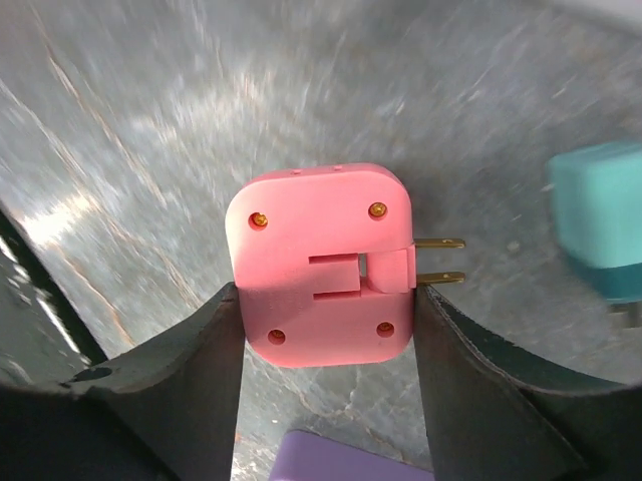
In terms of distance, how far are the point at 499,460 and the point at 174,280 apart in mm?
166

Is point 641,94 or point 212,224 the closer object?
point 641,94

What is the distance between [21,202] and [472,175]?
203 millimetres

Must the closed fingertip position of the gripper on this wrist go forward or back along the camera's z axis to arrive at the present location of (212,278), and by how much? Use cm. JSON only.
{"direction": "forward", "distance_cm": 4.8}

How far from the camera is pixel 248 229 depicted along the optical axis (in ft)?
0.43

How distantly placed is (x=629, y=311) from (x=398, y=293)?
0.340 feet

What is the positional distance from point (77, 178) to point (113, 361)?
0.14 meters

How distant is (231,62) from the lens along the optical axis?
171mm

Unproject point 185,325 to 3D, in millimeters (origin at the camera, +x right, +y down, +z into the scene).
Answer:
(-32, 20, 104)

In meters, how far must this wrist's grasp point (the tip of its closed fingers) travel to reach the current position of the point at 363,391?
0.07

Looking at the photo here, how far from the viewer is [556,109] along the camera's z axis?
6.02 inches

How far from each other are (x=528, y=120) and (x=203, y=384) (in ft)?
0.46

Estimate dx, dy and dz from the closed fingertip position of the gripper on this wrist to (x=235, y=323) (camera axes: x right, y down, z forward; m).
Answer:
(-0.028, 0.005, -0.028)

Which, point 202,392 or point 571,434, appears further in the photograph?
point 202,392

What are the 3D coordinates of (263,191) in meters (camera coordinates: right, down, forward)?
(-0.017, -0.014, 0.128)

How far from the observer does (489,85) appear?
0.509 feet

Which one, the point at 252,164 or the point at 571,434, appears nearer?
the point at 571,434

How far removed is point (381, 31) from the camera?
157 mm

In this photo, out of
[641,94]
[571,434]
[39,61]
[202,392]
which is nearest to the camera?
[571,434]

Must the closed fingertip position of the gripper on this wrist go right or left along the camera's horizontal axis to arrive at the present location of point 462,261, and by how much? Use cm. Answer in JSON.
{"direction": "right", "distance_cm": 5.4}

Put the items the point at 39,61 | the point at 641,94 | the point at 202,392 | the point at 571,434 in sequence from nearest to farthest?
the point at 571,434 < the point at 202,392 < the point at 641,94 < the point at 39,61

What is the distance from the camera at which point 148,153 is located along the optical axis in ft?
0.62

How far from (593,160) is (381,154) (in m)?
0.07

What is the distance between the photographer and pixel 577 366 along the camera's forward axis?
0.579 ft

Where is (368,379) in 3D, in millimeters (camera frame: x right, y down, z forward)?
(22, 63, 197)

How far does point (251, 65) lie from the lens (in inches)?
6.68

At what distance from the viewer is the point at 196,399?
0.09m
